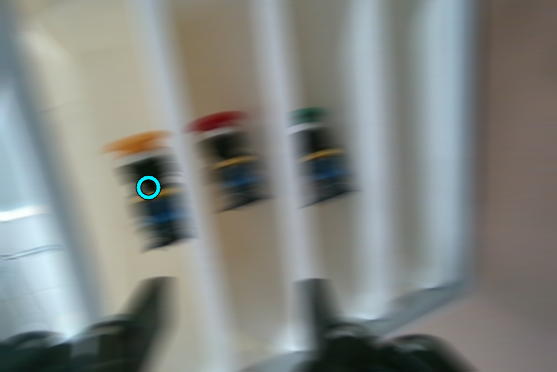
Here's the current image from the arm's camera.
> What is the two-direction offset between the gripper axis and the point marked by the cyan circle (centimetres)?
left by 6, up by 4
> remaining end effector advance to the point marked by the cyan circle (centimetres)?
9
